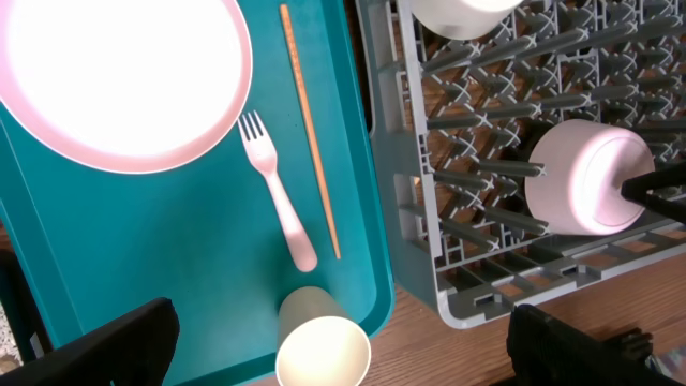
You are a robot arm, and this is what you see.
### Which side is the pink round plate at x=127, y=70 on compared to the wooden chopstick at x=303, y=98 in the image, right or left?
(a) right
(b) left
(b)

### Given the location of the wooden chopstick at x=303, y=98, what camera-frame translation (left/right, up/down, forward/back) would bring the teal tray at x=127, y=239 to it?
(a) right 15.3 cm, then up 12.8 cm, then forward 1.7 cm
(b) left 15.3 cm, then down 12.8 cm, then forward 1.7 cm
(c) right 15.3 cm, then down 12.8 cm, then forward 1.7 cm
(d) left 15.3 cm, then up 12.8 cm, then forward 1.7 cm
(a)

### Taking the teal tray at x=127, y=239 as the starting point, is the pink round plate at x=127, y=70 up or down in the frame?
(a) up
(b) down
(a)

### Would the gripper fingertips overshoot the pink round plate at x=127, y=70 given a forward move of 10 cm?
(a) No
(b) Yes
(a)

